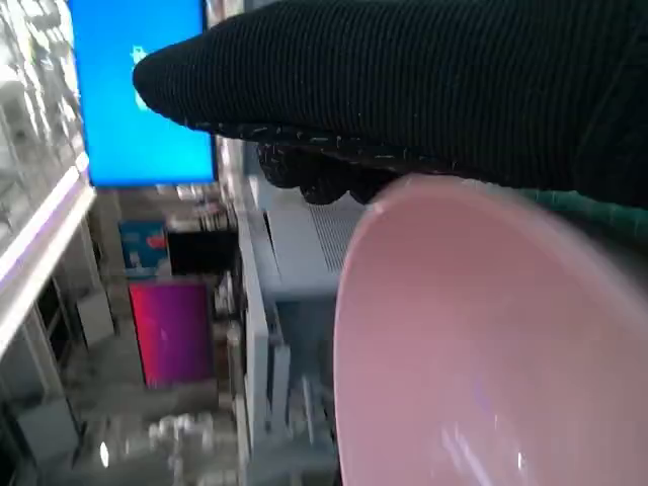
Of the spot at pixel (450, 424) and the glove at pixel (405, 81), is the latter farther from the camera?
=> no
